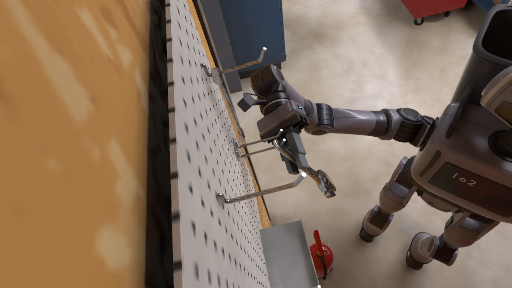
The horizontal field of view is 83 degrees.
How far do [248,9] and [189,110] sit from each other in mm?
2186

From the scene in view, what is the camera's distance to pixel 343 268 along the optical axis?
181.8cm

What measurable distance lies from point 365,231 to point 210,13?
1.782 meters

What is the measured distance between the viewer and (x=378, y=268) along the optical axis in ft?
5.873

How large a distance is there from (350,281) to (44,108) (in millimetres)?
1987

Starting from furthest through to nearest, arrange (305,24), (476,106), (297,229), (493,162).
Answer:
(305,24), (476,106), (493,162), (297,229)

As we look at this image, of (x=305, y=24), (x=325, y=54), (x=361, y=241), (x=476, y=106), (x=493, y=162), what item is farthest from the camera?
(x=305, y=24)

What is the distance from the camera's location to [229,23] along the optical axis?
225.8cm

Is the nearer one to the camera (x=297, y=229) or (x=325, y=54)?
(x=297, y=229)

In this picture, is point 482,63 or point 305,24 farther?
point 305,24

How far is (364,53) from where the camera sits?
2.736 metres

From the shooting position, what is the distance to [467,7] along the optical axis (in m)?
2.858

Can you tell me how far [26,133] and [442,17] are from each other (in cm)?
355.8

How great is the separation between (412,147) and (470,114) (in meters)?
1.467

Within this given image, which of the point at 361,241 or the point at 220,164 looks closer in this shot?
the point at 220,164

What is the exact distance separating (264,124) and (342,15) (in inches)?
115.58

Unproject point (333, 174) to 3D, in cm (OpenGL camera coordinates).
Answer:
(57.7, -22.7, -215.2)

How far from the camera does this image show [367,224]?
5.717 feet

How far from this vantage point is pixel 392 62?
2630 mm

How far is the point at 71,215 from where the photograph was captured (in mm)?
110

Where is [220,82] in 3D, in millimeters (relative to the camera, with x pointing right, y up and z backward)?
(-47, 81, -379)

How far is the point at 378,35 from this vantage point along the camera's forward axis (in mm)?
2833

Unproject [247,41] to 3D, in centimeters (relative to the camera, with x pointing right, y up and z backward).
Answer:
(-7.1, 86.0, -242.9)
